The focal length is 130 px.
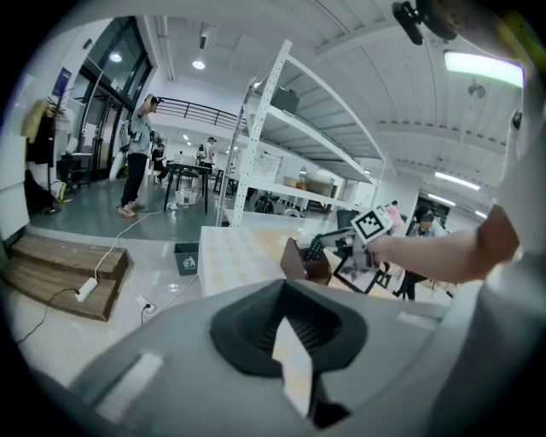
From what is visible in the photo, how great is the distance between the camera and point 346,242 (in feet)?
1.040

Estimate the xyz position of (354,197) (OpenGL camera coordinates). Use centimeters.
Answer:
(136.7, 34.7, -214.5)

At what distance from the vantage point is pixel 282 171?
4641 mm

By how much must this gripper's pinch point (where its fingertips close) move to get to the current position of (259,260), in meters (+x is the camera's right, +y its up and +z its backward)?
(-0.080, -0.110, -0.348)

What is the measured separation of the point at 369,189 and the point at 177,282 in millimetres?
5826

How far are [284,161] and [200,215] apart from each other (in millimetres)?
3631

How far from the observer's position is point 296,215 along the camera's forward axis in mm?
1851

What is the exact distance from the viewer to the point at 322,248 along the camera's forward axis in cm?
39.0

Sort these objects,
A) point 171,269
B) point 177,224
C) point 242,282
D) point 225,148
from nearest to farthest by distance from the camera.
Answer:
1. point 242,282
2. point 171,269
3. point 177,224
4. point 225,148

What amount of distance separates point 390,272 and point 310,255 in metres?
1.541

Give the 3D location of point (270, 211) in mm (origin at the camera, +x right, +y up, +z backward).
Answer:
(-153, 98, -2329)

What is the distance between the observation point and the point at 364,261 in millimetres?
288

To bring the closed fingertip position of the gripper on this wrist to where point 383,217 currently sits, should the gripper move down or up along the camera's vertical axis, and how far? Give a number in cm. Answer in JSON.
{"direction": "up", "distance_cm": 5.2}

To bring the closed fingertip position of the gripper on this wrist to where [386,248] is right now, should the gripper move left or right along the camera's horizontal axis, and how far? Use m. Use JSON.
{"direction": "right", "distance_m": 0.241}

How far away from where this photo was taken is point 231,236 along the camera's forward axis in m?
0.571

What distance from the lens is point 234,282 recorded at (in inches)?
12.78

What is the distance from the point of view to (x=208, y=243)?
0.463 m

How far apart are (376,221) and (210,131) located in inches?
247.99

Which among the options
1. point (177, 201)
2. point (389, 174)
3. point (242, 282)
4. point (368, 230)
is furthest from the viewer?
point (389, 174)

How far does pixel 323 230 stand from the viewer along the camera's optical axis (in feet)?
4.709

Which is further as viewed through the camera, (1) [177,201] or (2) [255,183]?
(1) [177,201]

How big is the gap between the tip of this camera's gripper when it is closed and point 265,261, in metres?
0.373

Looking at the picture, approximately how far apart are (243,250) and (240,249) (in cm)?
1.4

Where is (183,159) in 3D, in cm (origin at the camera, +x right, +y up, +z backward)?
(-148.4, 89.4, -163.6)

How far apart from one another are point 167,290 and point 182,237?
1.814 ft

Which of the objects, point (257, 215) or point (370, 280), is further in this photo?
point (257, 215)

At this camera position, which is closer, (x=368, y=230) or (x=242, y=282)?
(x=368, y=230)
